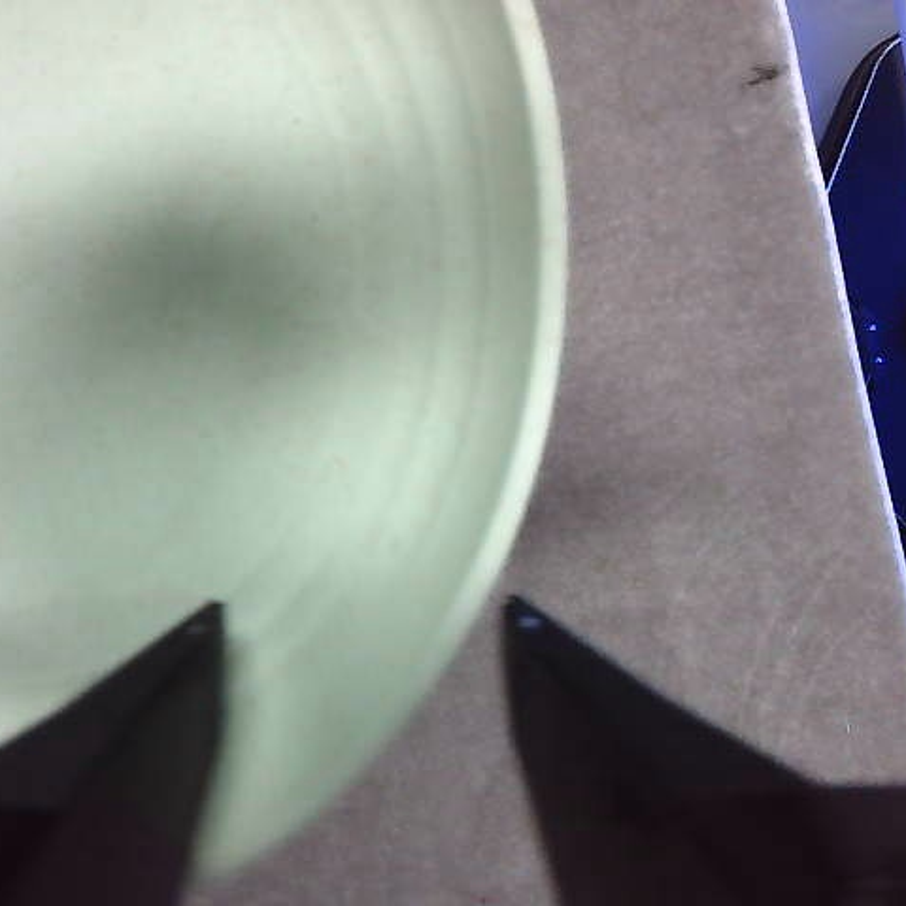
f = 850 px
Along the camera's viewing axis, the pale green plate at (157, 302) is 16.6 centimetres out.
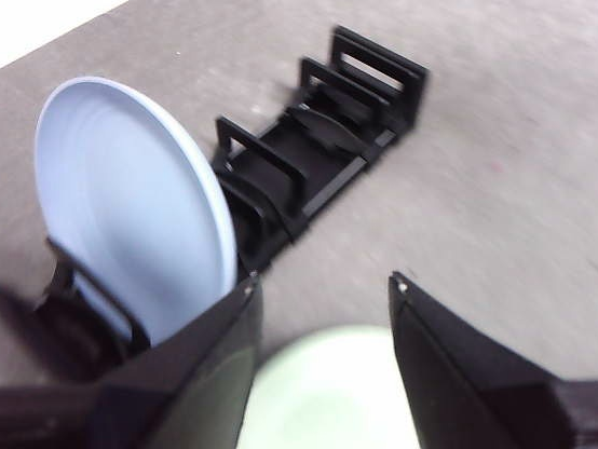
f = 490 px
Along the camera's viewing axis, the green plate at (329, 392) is 36.2 centimetres out.
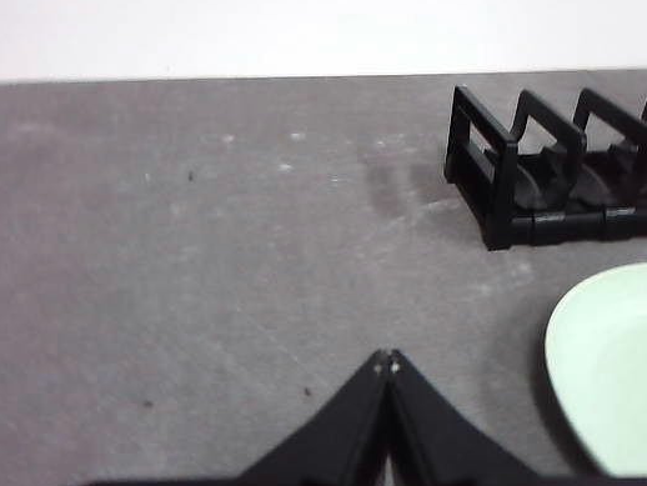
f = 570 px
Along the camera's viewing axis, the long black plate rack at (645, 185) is 42.3 centimetres out.
